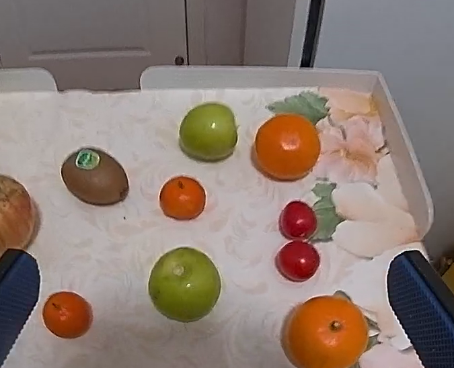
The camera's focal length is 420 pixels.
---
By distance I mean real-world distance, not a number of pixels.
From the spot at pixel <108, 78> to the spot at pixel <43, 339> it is 134.9 cm.
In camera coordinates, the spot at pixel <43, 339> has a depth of 28.3 cm.
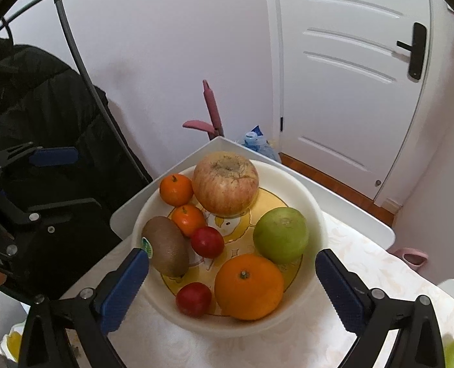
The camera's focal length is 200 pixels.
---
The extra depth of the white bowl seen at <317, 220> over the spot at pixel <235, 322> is 4.6 cm.
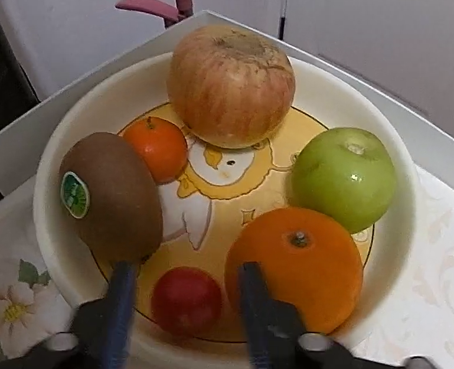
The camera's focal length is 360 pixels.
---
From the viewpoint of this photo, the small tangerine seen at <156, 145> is 17.8 cm away.
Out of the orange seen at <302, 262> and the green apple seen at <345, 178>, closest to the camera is the orange.
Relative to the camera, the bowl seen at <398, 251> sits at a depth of 15.8 cm.
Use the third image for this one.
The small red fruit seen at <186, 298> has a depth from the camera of 13.6 cm.
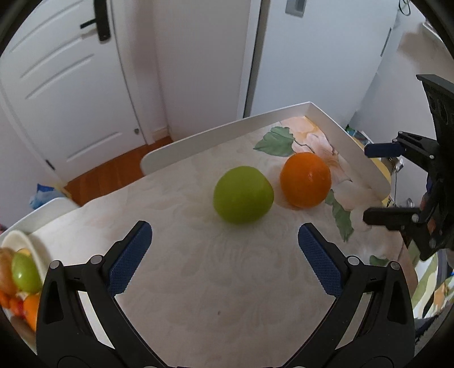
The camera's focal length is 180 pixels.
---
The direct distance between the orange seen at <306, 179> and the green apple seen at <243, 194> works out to 6.4 cm.
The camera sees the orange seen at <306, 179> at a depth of 15.4 cm.
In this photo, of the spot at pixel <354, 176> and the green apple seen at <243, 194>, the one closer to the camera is the green apple seen at <243, 194>.
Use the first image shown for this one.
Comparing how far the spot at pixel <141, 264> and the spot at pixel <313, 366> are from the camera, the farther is the spot at pixel <141, 264>.
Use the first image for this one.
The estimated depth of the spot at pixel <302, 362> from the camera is 26.5 cm.
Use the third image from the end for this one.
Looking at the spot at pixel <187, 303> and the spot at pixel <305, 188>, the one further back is the spot at pixel <305, 188>.
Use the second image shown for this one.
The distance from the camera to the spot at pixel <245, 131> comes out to 110.0 cm.
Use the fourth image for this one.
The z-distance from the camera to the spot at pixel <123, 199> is 17.3 cm.
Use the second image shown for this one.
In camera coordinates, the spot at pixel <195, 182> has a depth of 19.9 cm.
